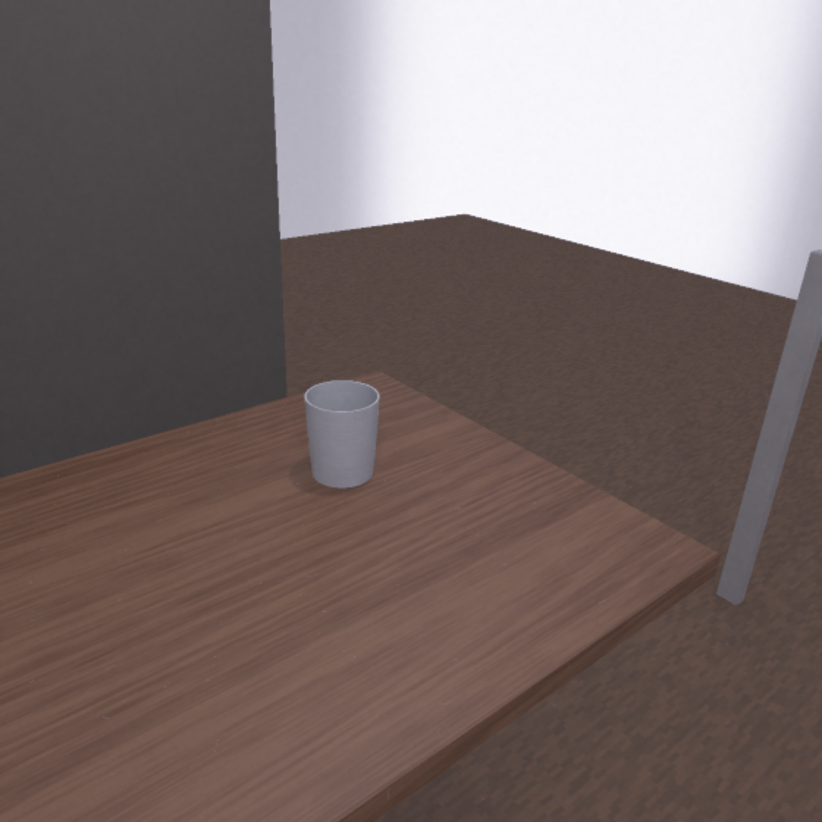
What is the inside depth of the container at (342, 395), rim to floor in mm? 94mm
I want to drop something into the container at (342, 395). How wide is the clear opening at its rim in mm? 77mm
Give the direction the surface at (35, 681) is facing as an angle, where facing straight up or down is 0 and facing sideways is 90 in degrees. 0°
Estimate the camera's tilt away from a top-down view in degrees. 64°
